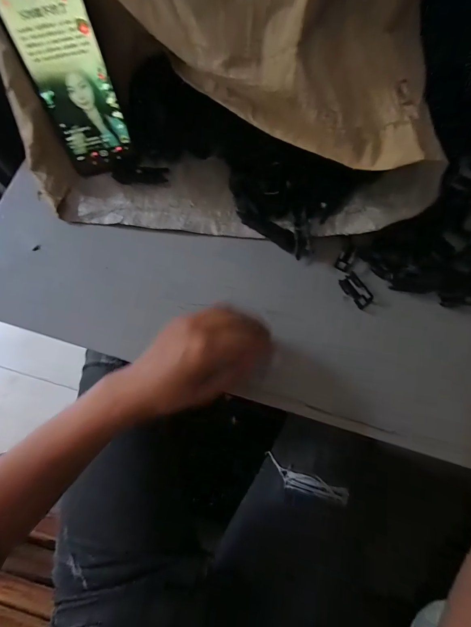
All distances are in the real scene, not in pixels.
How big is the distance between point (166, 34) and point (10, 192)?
260mm

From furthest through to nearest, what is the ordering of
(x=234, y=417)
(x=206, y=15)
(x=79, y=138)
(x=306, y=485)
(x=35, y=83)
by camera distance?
(x=234, y=417), (x=306, y=485), (x=79, y=138), (x=35, y=83), (x=206, y=15)

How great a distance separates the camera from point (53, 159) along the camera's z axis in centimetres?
35.2

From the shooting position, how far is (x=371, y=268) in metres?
0.362

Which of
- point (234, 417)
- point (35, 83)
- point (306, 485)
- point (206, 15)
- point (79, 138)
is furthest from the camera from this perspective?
point (234, 417)

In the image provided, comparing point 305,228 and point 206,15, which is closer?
point 206,15

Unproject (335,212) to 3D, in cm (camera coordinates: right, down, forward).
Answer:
(11.5, -11.7, 35.1)

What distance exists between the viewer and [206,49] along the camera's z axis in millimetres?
226

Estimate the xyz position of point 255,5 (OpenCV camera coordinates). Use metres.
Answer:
(0.014, -0.211, 0.205)

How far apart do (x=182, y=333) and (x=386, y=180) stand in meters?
0.267

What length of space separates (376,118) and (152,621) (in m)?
0.531

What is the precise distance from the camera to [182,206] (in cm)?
37.2

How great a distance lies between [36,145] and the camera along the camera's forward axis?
34.1cm

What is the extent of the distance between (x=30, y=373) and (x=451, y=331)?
4.788 feet

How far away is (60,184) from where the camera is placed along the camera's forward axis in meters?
0.361

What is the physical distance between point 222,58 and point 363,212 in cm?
20.2

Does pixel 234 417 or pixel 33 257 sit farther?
pixel 234 417

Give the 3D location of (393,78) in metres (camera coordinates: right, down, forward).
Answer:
(0.118, -0.176, 0.227)

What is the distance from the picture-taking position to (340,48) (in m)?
0.225

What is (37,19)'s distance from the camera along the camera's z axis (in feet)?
0.874

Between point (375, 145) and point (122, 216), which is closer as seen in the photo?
point (375, 145)

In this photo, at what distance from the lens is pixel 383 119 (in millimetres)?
221

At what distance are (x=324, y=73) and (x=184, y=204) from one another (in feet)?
0.671
